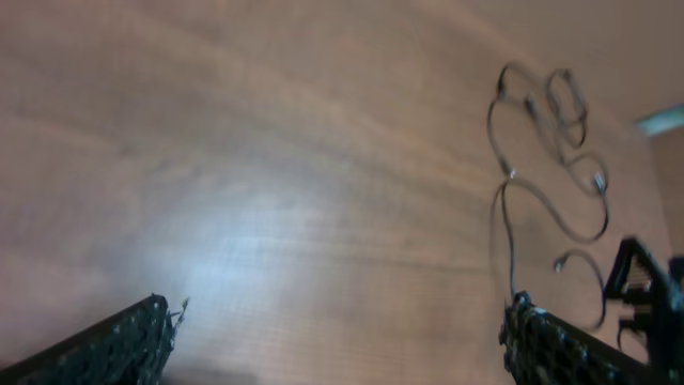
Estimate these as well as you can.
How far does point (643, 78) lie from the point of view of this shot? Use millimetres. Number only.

820

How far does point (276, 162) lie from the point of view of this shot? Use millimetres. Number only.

419

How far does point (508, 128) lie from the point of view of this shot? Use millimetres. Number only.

664

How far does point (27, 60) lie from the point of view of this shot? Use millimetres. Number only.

326

